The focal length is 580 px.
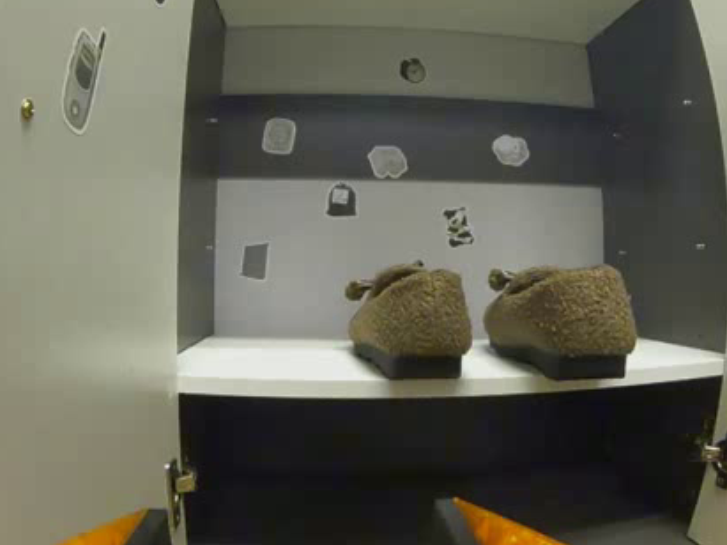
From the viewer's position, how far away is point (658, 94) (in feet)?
1.885

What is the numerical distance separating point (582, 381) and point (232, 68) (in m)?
0.548

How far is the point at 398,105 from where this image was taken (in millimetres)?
654

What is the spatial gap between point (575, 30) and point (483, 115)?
0.205 meters

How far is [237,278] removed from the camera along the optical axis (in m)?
0.655

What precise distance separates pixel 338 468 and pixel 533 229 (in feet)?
1.382

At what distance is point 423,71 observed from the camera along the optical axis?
660 mm

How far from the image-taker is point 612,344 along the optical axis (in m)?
0.419

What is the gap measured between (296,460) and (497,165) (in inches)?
19.29

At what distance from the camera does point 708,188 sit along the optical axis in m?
0.512

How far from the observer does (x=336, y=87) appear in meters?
0.653

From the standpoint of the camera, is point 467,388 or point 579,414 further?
point 579,414

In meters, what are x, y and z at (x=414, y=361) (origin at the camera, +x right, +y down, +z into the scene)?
(0.039, 0.076, 0.417)

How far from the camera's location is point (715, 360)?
47.3 cm

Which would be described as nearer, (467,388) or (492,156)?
(467,388)

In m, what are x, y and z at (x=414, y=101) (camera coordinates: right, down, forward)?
(0.065, -0.233, 0.655)

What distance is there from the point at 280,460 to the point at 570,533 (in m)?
0.367

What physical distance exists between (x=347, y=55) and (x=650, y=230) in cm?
43.8

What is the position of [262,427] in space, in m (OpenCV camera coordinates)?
(-0.121, 0.218, 0.667)

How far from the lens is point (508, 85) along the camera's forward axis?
26.51 inches

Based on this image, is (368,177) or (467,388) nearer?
(467,388)
